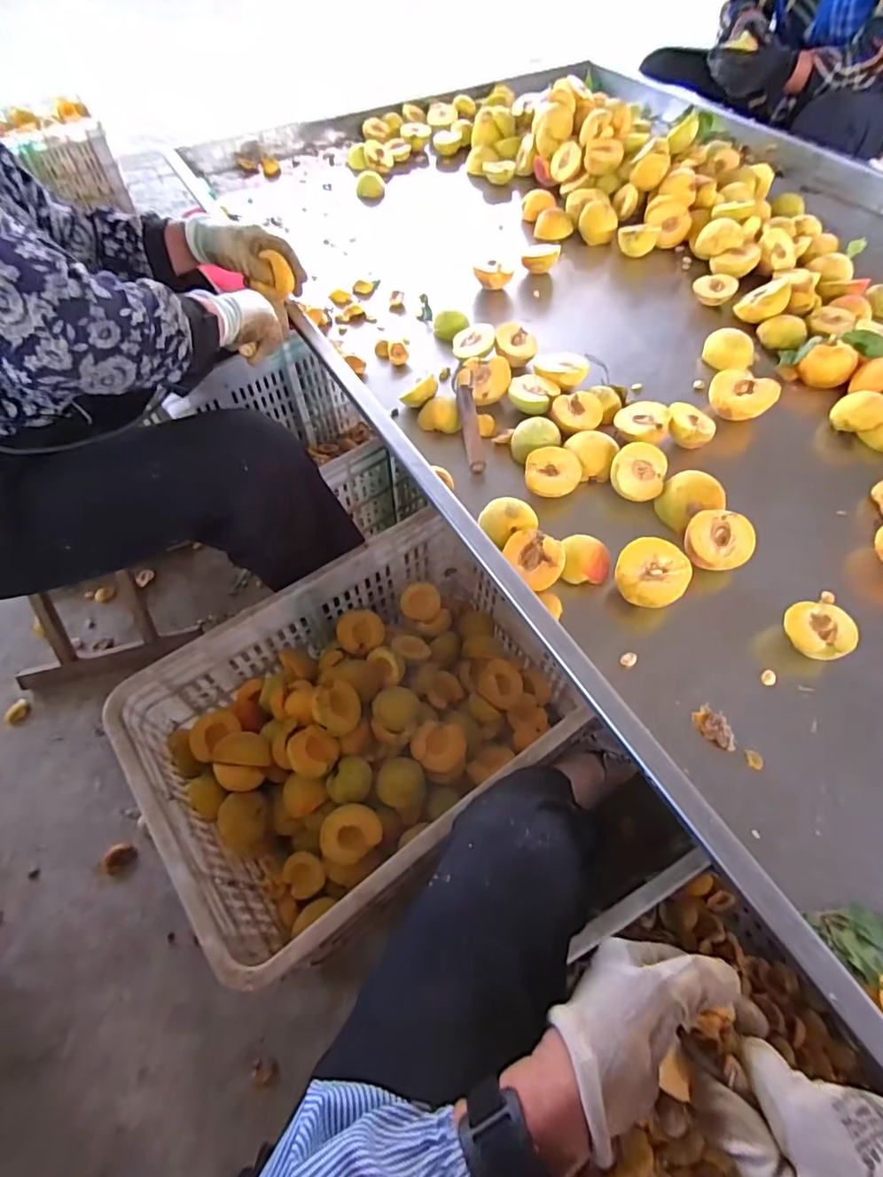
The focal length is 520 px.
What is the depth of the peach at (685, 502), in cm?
57.2
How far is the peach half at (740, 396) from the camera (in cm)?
65.6
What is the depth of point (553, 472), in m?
0.577
